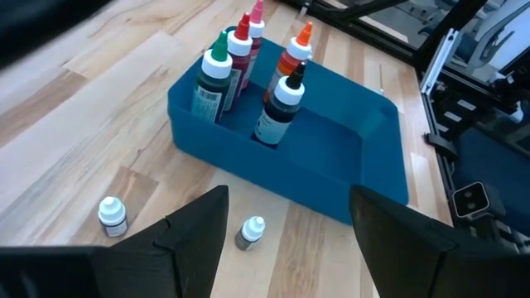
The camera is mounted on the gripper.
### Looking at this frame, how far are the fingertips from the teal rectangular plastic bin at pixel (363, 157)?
31.3 cm

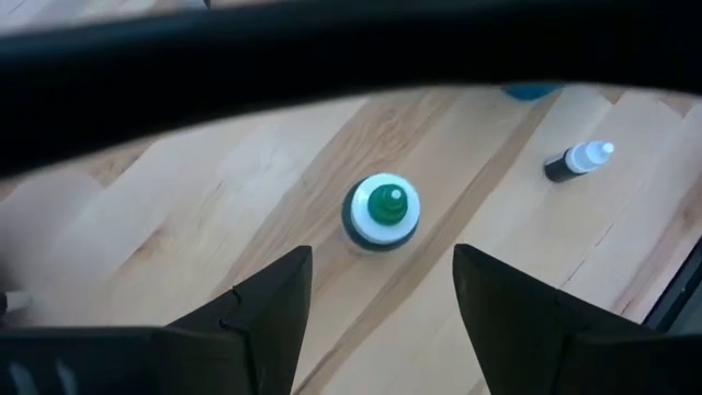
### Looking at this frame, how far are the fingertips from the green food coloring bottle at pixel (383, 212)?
3.1 cm

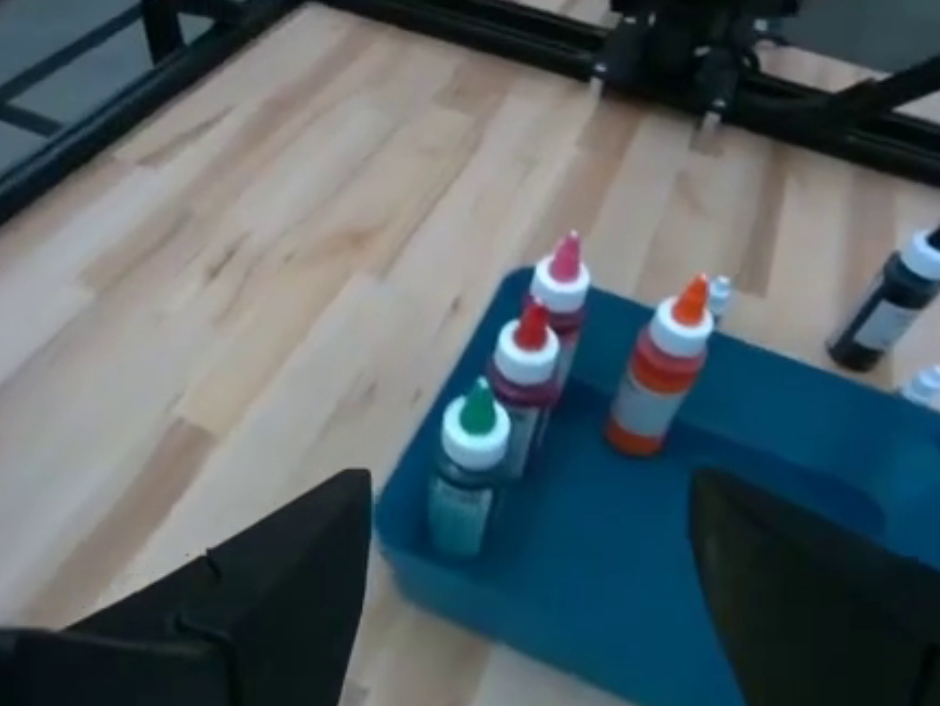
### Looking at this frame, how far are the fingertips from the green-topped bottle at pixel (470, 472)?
18.5 cm

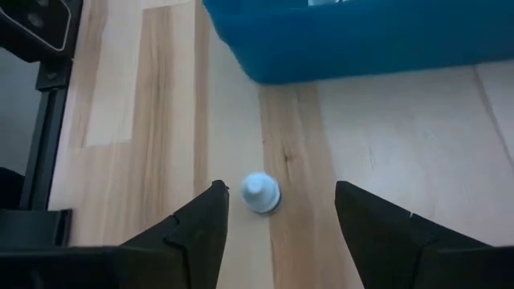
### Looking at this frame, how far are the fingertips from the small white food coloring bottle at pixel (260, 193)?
1.0 cm

